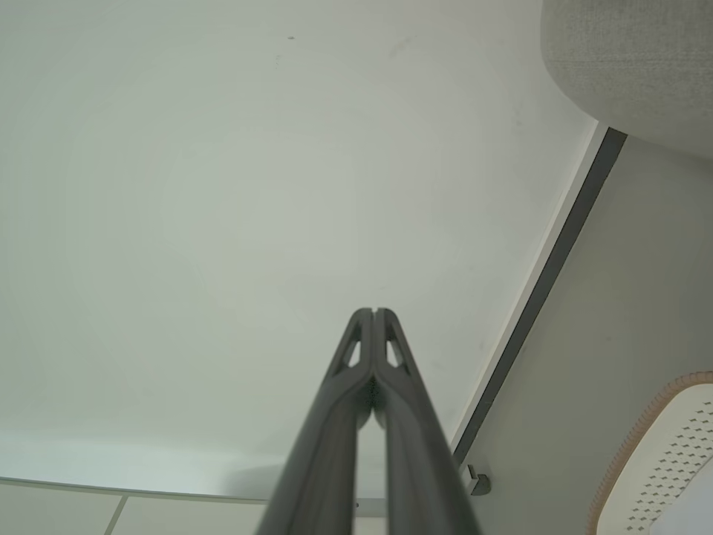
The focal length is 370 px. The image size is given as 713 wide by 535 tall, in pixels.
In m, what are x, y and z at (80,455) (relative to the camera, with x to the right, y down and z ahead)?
(-0.774, 0.526, 1.000)

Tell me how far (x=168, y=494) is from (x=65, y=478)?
19.45 inches

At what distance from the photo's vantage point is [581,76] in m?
0.305

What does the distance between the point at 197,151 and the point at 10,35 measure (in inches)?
11.70

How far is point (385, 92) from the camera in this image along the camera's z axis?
23.53 inches

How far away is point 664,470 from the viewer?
1.227ft

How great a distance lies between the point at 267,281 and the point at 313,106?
0.342m

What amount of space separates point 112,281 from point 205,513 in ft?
1.806

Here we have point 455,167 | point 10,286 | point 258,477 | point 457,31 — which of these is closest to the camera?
point 457,31

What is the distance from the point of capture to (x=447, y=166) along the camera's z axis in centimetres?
65.2

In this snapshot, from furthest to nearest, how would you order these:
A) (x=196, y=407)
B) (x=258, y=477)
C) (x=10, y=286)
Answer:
(x=258, y=477) → (x=196, y=407) → (x=10, y=286)

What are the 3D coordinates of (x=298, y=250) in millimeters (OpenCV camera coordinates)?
(-112, -32, 725)

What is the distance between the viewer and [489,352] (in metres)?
0.860

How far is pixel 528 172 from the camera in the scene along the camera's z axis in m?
0.659

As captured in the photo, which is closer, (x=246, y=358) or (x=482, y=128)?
(x=482, y=128)

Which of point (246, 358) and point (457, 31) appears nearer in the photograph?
point (457, 31)

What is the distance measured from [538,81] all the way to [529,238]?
11.04 inches

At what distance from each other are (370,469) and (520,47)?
1036mm

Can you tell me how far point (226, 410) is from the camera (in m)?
0.932

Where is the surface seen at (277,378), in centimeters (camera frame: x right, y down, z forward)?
(-19.3, 27.1, 88.4)

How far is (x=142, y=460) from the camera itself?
1018 mm

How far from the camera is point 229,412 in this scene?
935 millimetres
